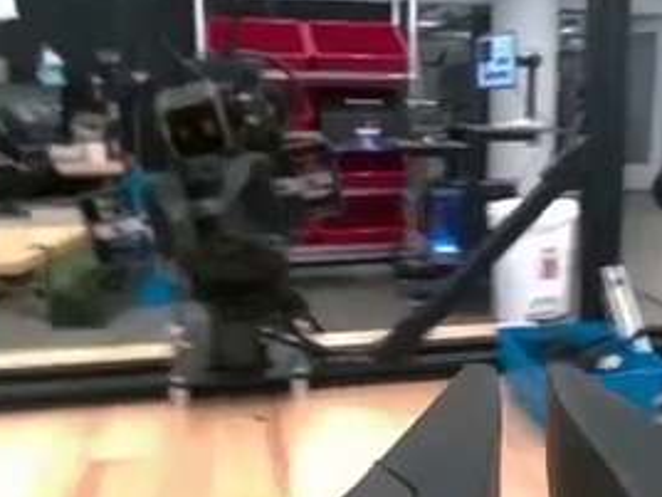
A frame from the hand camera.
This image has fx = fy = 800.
### I'd like to know the distance between the spot at (371,218) and the spot at (287,372).
1) 6.0 m
2) 3.7 m
2)

### What's the depth of the spot at (371,218) in this frame?
1) 4.5 m
2) 2.3 m
1)

### What is the depth value of the spot at (253,386)?
1) 0.4 m
2) 0.2 m
3) 0.8 m
4) 1.5 m
3)

### The spot at (440,248) — depth?
1) 4.1 m
2) 5.9 m
3) 8.3 m
1)

### Ranking the spot at (658,16) and the spot at (75,273) by distance from the camera, which comes out farther?
1) the spot at (658,16)
2) the spot at (75,273)
1)

### Give me the range from the camera to the spot at (297,414).
1) 1.3 m
2) 0.4 m
3) 0.7 m
3)

### Judging from the image, how far is the spot at (297,414) from the spot at (440,248)?
1) 6.2 m
2) 10.9 m
3) 3.5 m
3)

